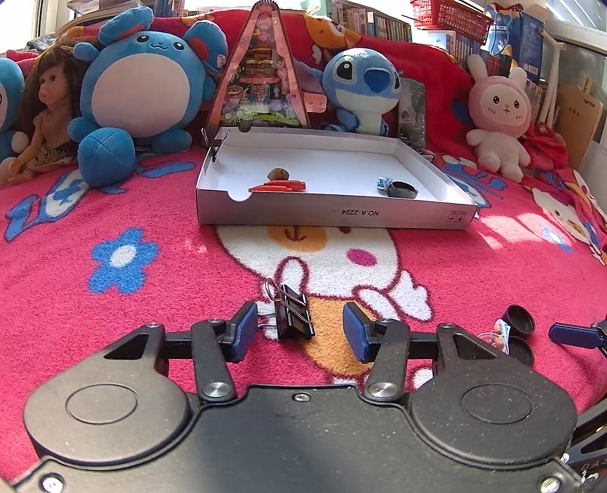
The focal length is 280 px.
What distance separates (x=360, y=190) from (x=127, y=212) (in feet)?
0.865

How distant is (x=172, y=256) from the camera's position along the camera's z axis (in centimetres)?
20.7

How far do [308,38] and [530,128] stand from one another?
23.74 inches

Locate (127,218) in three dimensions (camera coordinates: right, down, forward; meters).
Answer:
(-0.168, -0.020, 0.237)

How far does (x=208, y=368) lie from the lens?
0.224 feet

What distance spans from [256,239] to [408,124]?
46.0 cm

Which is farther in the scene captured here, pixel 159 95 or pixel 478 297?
pixel 159 95

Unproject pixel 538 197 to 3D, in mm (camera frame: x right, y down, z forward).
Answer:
(496, -86, 435)

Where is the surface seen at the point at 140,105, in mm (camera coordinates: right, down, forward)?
(-221, -183, 312)

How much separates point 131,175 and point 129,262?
17.3 centimetres

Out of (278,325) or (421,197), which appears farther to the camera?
(421,197)

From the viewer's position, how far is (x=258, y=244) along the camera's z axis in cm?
23.2

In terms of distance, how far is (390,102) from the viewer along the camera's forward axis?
0.437 meters

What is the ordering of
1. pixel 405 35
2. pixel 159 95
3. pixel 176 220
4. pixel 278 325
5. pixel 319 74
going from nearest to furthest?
pixel 278 325
pixel 176 220
pixel 159 95
pixel 319 74
pixel 405 35

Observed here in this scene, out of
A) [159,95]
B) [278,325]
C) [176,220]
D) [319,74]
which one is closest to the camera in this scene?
[278,325]

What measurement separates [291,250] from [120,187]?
22.1cm

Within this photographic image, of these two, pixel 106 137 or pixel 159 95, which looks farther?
pixel 159 95

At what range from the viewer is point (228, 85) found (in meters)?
0.384

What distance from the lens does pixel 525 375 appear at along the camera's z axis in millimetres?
52

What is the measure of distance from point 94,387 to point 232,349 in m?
0.053

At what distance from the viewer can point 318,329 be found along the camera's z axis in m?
0.171

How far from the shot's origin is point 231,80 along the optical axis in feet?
1.228

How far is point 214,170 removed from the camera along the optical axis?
31.7cm
